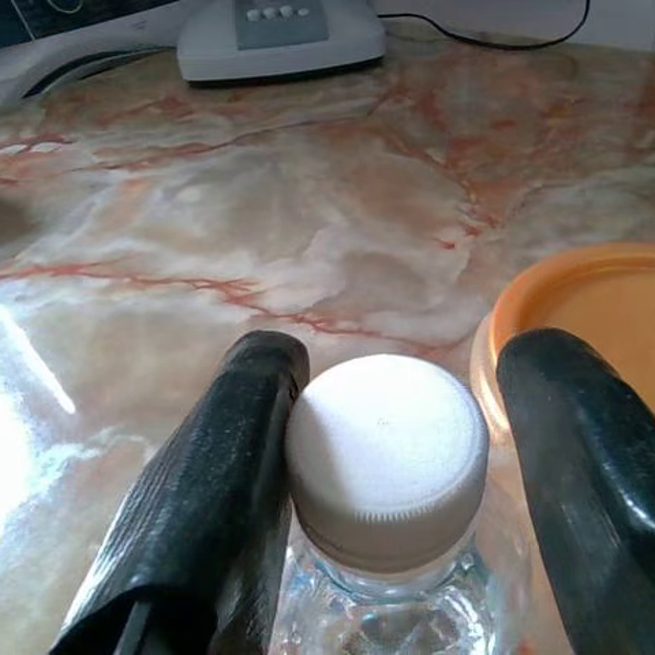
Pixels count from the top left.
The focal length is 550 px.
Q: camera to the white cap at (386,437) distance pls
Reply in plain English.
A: About 3.1 inches from the camera.
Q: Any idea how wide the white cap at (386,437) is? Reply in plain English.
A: Maybe 1.1 inches.
